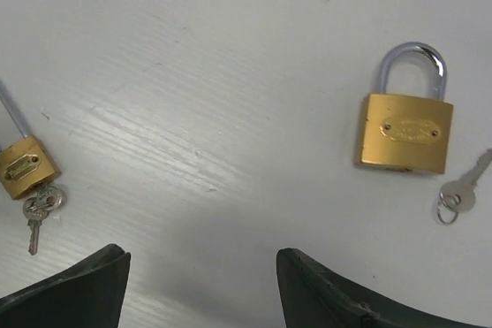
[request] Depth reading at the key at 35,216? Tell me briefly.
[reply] Looks like 0.201 metres.
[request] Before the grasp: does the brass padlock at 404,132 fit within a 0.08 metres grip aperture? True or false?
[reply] True
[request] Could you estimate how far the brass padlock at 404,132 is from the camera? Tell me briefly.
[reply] Roughly 0.189 metres.
